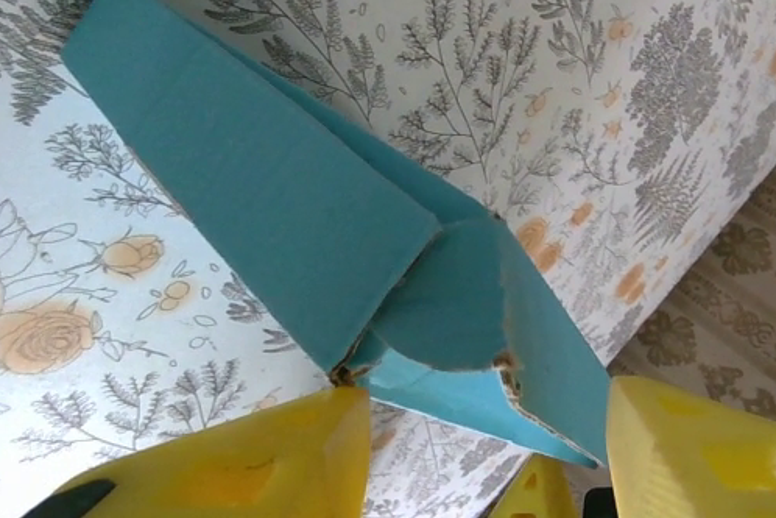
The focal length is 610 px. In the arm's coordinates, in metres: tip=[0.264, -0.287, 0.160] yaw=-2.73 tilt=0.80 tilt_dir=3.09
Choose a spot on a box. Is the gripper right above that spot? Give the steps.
Box: at (267, 153)
Where the gripper would land: (136, 48)
Error right in the image ≈ -0.002 m
Error up in the image ≈ 0.020 m, ignoring height (the point only appears below the landing spot because of the viewpoint)
Image right, in the arm's axes = (cos(yaw), sin(yaw)) = (cos(-2.73), sin(-2.73)) = (-0.916, -0.400)
Image up, in the arm's axes = (-sin(yaw), cos(yaw)) = (0.400, -0.916)
Move = error right · image right + error up · image up = -0.002 · (-0.916, -0.400) + 0.020 · (0.400, -0.916) = (0.010, -0.018) m
Goal = tip + move = (0.264, -0.287) + (0.010, -0.018) = (0.274, -0.305) m
Length of the move = √(0.010² + (-0.018)²) = 0.021 m
Lined up (within 0.02 m)? 0.021 ≥ 0.02, so no
